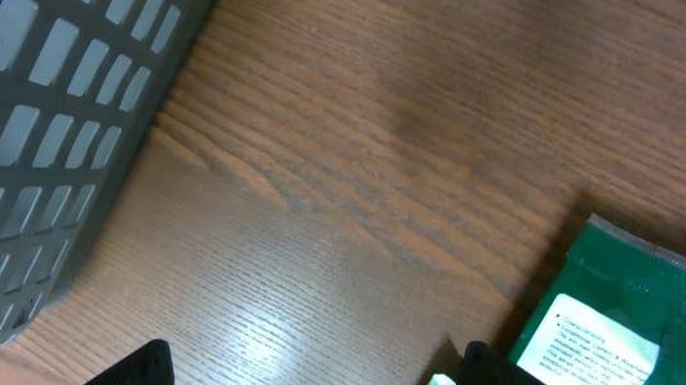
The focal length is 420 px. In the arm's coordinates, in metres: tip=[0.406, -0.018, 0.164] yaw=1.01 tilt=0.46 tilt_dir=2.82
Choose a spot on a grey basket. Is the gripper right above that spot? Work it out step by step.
Grey basket: pixel (38, 62)
Where the gripper would land: (342, 267)
Error right in the image ≈ -0.109 m
Error up in the image ≈ 0.090 m
Image right, in the arm's axes = (cos(yaw), sin(yaw)) = (cos(1.01), sin(1.01)) = (0.532, 0.847)
Image up, in the arm's axes = (-sin(yaw), cos(yaw)) = (-0.847, 0.532)
Move = error right × image right + error up × image up = -0.109 × (0.532, 0.847) + 0.090 × (-0.847, 0.532) = (-0.134, -0.044) m
Target = tip + move = (0.406, -0.018) + (-0.134, -0.044) = (0.272, -0.062) m
Length of the move = √((-0.134)² + (-0.044)²) = 0.141 m
Lined up (within 0.02 m)? 0.141 ≥ 0.02, so no
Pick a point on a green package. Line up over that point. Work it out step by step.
Green package: pixel (620, 343)
Where the gripper would land: (342, 267)
Error right in the image ≈ 0.141 m
Error up in the image ≈ -0.029 m
Image right, in the arm's axes = (cos(yaw), sin(yaw)) = (cos(1.01), sin(1.01)) = (0.532, 0.847)
Image up, in the arm's axes = (-sin(yaw), cos(yaw)) = (-0.847, 0.532)
Move = error right × image right + error up × image up = 0.141 × (0.532, 0.847) + (-0.029) × (-0.847, 0.532) = (0.100, 0.104) m
Target = tip + move = (0.406, -0.018) + (0.100, 0.104) = (0.506, 0.086) m
Length of the move = √(0.100² + 0.104²) = 0.144 m
Lined up to begin with (within 0.02 m)? 0.144 ≥ 0.02, so no
